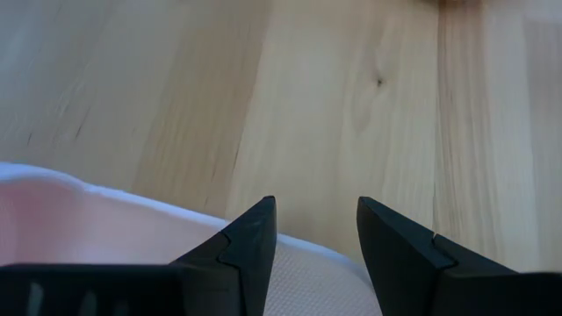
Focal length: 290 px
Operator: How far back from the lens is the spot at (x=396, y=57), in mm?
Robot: About 151 mm.
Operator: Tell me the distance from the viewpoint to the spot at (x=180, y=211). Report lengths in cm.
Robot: About 13.0 cm.
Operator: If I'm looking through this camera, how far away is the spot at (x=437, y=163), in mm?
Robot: About 136 mm.
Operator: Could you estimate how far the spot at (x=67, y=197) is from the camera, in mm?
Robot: About 131 mm.
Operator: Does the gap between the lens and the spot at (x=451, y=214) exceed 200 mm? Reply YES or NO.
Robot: NO.
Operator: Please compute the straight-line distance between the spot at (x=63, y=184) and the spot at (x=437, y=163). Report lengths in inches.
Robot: About 7.0 in.
